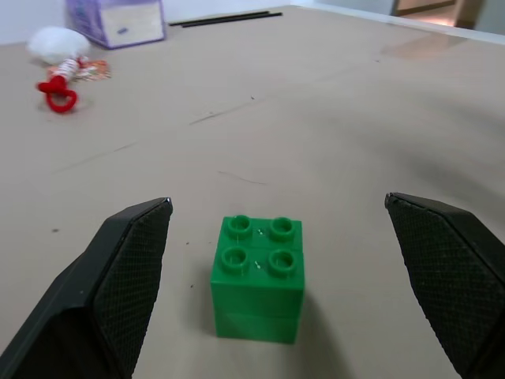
What's the green cube at pixel [258, 276]'s width (cm)?
Roughly 3.1 cm

Report the depth value at the green cube at pixel [258, 276]. I need it in cm.
Roughly 10.7 cm

Give me a length estimate for the green cube at pixel [258, 276]. I need it in cm.
Roughly 4.8 cm

